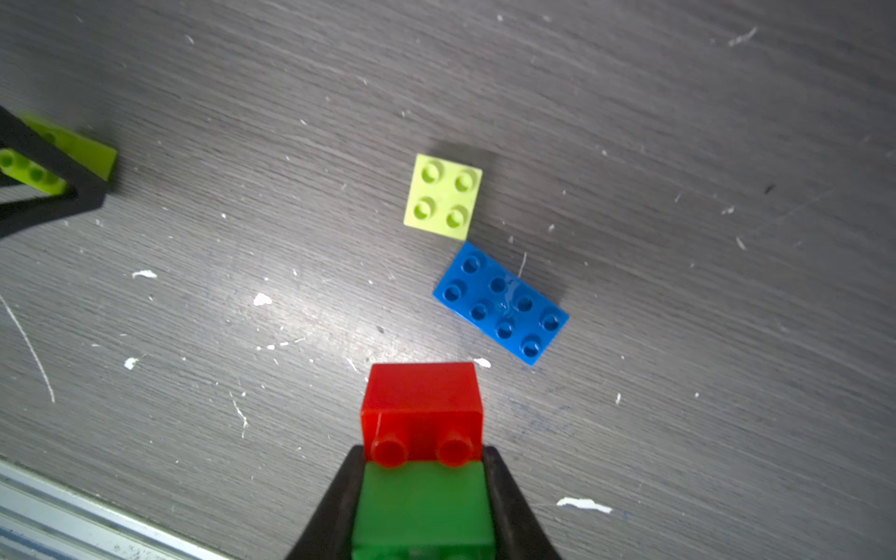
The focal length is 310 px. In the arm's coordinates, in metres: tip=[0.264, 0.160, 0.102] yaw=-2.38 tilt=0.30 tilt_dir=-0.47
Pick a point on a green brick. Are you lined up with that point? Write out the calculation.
Green brick: pixel (421, 504)
Where the gripper would land: (451, 343)
Offset right in the picture ≈ -0.001 m
Offset up in the picture ≈ 0.008 m (measured parallel to the ground, though from here the point appears below the landing spot)
Picture right, in the arm's axes = (cos(yaw), sin(yaw)) = (cos(-2.38), sin(-2.38)) = (-0.724, -0.690)
Picture up, in the arm's axes = (-sin(yaw), cos(yaw)) = (0.690, -0.724)
Move = offset right × picture right + offset up × picture up = -0.001 × (-0.724, -0.690) + 0.008 × (0.690, -0.724) = (0.006, -0.005) m
Target = tip + move = (0.264, 0.160) + (0.006, -0.005) = (0.270, 0.155) m
Length of the move = √(0.006² + (-0.005)²) = 0.008 m
Lined up (within 0.02 m)? 0.008 < 0.02, so yes
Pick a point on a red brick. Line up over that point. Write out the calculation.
Red brick: pixel (421, 402)
Where the gripper would land: (451, 343)
Offset right in the picture ≈ -0.002 m
Offset up in the picture ≈ 0.025 m (measured parallel to the ground, though from here the point appears below the landing spot)
Picture right, in the arm's axes = (cos(yaw), sin(yaw)) = (cos(-2.38), sin(-2.38)) = (-0.724, -0.690)
Picture up, in the arm's axes = (-sin(yaw), cos(yaw)) = (0.690, -0.724)
Move = offset right × picture right + offset up × picture up = -0.002 × (-0.724, -0.690) + 0.025 × (0.690, -0.724) = (0.019, -0.017) m
Target = tip + move = (0.264, 0.160) + (0.019, -0.017) = (0.283, 0.143) m
Length of the move = √(0.019² + (-0.017)²) = 0.025 m
Lined up already (within 0.02 m)? 0.025 ≥ 0.02, so no
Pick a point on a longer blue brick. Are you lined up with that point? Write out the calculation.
Longer blue brick: pixel (501, 303)
Where the gripper would land: (451, 343)
Offset right in the picture ≈ 0.026 m
Offset up in the picture ≈ 0.029 m
Picture right, in the arm's axes = (cos(yaw), sin(yaw)) = (cos(-2.38), sin(-2.38)) = (-0.724, -0.690)
Picture up, in the arm's axes = (-sin(yaw), cos(yaw)) = (0.690, -0.724)
Move = offset right × picture right + offset up × picture up = 0.026 × (-0.724, -0.690) + 0.029 × (0.690, -0.724) = (0.001, -0.039) m
Target = tip + move = (0.264, 0.160) + (0.001, -0.039) = (0.265, 0.121) m
Length of the move = √(0.001² + (-0.039)²) = 0.039 m
Lined up (within 0.02 m)? 0.039 ≥ 0.02, so no
